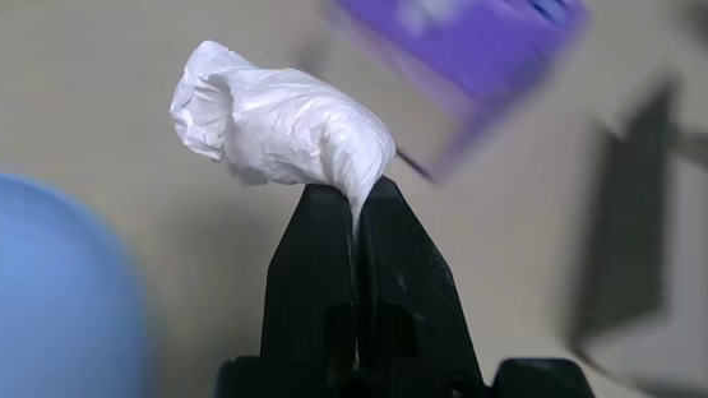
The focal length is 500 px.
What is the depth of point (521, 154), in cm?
27.7
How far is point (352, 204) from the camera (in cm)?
10.4
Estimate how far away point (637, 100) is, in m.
0.315
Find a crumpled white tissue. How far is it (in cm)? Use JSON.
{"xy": [274, 128], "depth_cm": 11.7}
